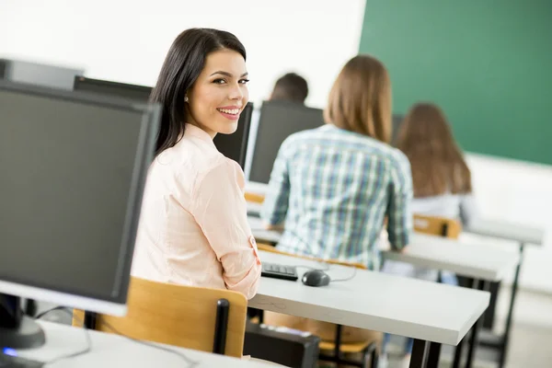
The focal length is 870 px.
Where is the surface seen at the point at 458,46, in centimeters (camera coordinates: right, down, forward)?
(140, -105, 666)

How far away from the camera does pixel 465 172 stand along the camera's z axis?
459 centimetres

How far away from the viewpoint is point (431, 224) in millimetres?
4066

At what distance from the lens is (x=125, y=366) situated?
1.58m

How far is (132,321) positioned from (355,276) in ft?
3.27

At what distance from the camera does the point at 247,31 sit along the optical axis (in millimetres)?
7055

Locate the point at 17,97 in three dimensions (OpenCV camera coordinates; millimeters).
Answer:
(-461, -155, 1554)

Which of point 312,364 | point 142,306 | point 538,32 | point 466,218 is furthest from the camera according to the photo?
point 538,32

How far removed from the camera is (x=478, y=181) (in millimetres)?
6809

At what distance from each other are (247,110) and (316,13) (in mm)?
4289

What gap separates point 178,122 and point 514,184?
4928mm

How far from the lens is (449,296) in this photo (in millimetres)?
2561

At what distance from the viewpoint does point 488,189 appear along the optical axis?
6801mm

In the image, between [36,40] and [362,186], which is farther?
[36,40]

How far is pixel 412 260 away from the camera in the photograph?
3.46 m

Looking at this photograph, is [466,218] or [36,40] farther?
[36,40]

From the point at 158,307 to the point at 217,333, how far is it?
14 centimetres

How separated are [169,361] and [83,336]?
20cm

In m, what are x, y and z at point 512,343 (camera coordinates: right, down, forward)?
(1.42, 0.96, 5.21)

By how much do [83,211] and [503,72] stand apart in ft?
18.2

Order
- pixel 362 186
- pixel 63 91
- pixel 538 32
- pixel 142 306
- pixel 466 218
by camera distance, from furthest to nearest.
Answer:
pixel 538 32 > pixel 466 218 > pixel 362 186 > pixel 142 306 > pixel 63 91

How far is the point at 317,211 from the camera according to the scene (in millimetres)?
3324

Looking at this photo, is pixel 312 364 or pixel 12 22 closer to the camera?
pixel 312 364
